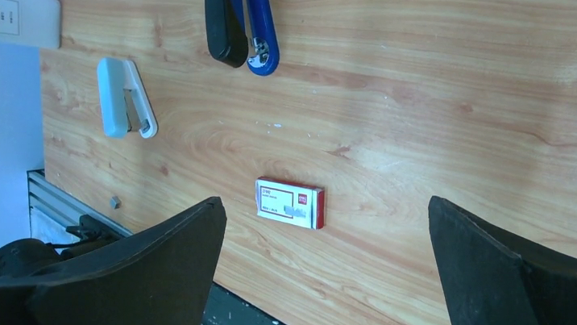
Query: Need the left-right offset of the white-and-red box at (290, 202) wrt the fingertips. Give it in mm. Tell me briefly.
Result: 29 millimeters left to line up with the white-and-red box at (290, 202).
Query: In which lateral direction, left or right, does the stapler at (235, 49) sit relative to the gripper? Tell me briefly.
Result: Left!
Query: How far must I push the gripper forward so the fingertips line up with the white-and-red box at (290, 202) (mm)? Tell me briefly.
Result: That'd be 103 millimeters.
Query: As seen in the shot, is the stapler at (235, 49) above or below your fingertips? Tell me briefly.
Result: The stapler at (235, 49) appears above the fingertips in the shot.
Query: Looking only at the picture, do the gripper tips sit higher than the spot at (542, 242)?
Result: Yes.
